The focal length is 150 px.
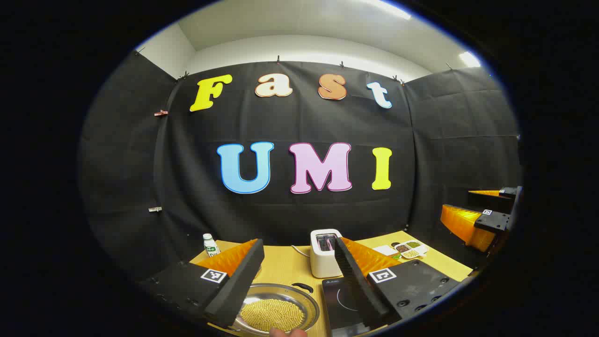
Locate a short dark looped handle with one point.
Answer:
(302, 286)

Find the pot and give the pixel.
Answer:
(275, 308)

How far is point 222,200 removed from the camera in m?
0.79

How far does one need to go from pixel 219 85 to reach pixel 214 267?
46.91 inches

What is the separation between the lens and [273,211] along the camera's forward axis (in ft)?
2.69

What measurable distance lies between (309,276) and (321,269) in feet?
0.34

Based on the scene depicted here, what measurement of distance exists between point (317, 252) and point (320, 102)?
0.93 meters

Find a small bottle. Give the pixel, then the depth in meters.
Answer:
(210, 245), 0.454 meters

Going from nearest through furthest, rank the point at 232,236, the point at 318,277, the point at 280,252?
1. the point at 318,277
2. the point at 280,252
3. the point at 232,236

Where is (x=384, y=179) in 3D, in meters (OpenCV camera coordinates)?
(0.564, 0.057, 0.859)

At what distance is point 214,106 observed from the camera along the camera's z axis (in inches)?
31.81

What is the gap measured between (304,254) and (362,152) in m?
0.73

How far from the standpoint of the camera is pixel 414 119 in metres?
0.85

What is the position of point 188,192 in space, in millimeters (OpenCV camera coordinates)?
(-690, 152, 754)

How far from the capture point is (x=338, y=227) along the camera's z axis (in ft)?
2.72

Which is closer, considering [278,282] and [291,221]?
[278,282]

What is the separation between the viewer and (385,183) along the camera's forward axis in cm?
85.7

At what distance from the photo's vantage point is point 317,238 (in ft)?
1.77

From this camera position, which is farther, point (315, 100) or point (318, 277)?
point (315, 100)

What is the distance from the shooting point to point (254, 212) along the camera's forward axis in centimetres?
81.1

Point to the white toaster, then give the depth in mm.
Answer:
[324,254], 410 mm
